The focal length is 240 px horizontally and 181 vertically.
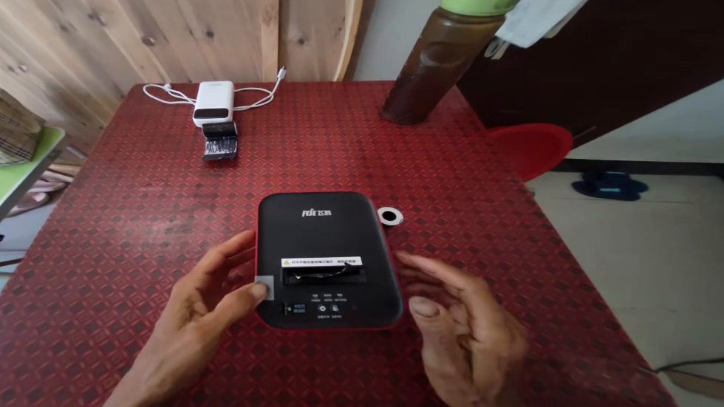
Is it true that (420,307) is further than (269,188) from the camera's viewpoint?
No

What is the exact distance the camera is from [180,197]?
29.6 cm

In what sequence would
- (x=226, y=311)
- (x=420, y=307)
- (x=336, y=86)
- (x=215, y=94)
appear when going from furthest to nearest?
(x=336, y=86) → (x=215, y=94) → (x=420, y=307) → (x=226, y=311)

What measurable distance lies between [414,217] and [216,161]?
1.094ft

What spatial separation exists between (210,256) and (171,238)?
0.466 ft

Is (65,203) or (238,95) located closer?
(65,203)

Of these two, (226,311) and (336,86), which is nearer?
(226,311)

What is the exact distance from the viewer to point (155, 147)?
32.7cm

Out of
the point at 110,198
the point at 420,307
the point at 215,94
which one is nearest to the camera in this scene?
the point at 420,307

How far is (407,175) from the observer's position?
0.435 meters

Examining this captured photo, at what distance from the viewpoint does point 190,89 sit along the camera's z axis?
16.86 inches

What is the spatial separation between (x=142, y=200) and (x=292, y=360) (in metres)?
0.340

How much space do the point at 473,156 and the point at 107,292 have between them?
2.013 ft

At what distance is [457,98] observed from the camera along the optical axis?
0.585 metres

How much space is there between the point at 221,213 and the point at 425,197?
1.020ft

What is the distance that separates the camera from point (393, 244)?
360 millimetres

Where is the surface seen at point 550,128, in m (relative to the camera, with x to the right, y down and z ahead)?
(0.683, -0.393, 1.230)

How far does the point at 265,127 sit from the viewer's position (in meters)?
0.415

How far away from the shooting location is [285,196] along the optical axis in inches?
9.32

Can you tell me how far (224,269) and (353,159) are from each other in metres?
0.306

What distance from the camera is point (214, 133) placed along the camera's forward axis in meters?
0.356

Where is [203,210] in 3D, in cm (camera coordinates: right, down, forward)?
(-22.7, 1.4, 29.7)

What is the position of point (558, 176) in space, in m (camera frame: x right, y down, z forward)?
(1.036, -0.212, 1.818)
